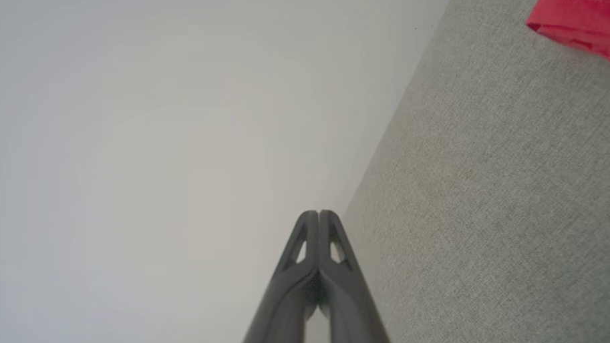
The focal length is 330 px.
(1) Which lies at the greater depth: pixel [282, 119] or pixel [137, 259]?
Solution: pixel [137, 259]
(2) Figure out whether pixel [274, 198] or pixel [131, 120] is nearer the camera.
Solution: pixel [131, 120]
(3) How much distance separates the camera from pixel [233, 93]? Answer in cm. No need to be exact. Just the number.
Solution: 59
(4) depth of pixel [94, 255]
Answer in cm. No need to be exact. Just the number.
Solution: 69
